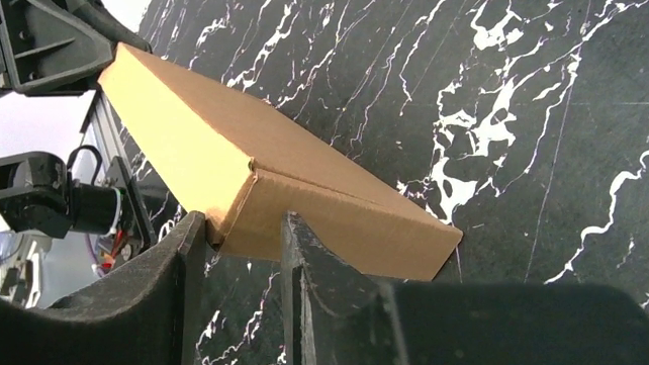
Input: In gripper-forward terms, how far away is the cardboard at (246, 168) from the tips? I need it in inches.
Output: 0.3
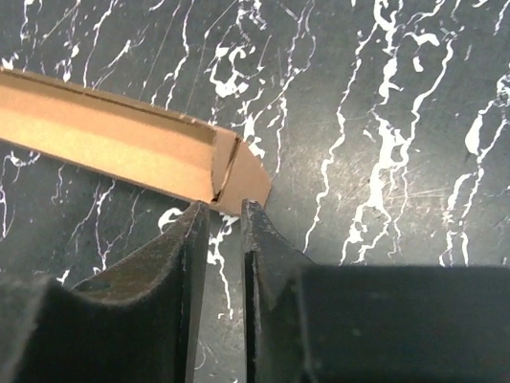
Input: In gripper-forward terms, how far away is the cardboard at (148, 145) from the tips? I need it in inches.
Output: 1.5
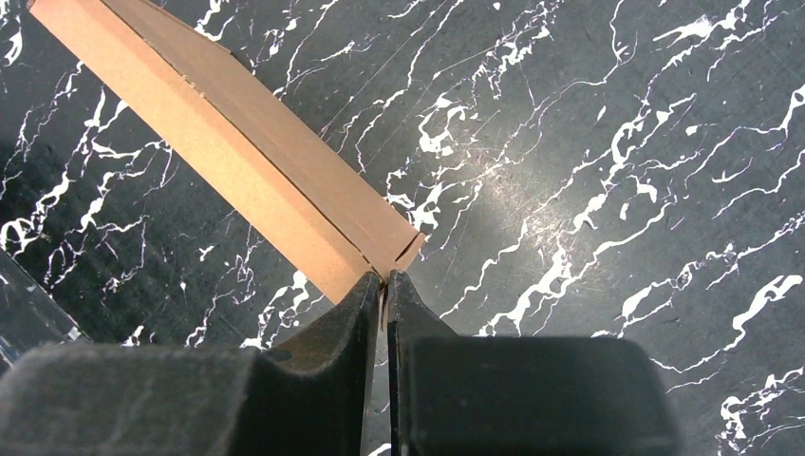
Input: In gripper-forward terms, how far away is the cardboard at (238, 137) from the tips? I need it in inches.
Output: 2.1
